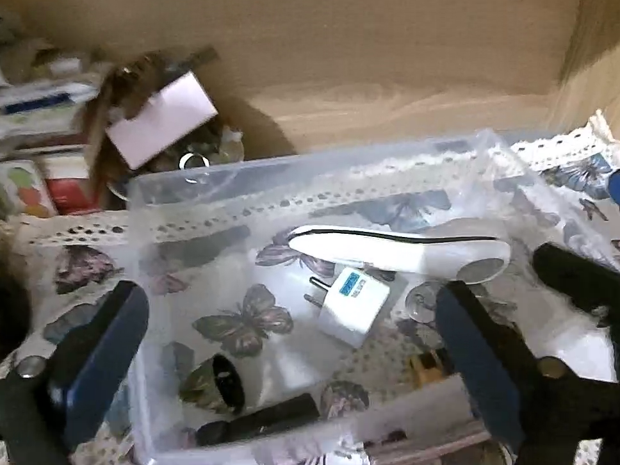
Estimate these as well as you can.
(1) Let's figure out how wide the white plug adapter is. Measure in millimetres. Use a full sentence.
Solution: To fit around the white plug adapter, the fingers should spread 30 mm.
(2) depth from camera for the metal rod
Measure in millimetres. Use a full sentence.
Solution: The image puts the metal rod at a depth of 165 mm.
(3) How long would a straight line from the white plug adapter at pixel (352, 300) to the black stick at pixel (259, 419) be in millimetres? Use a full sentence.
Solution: The straight-line distance between the white plug adapter and the black stick is 77 mm.
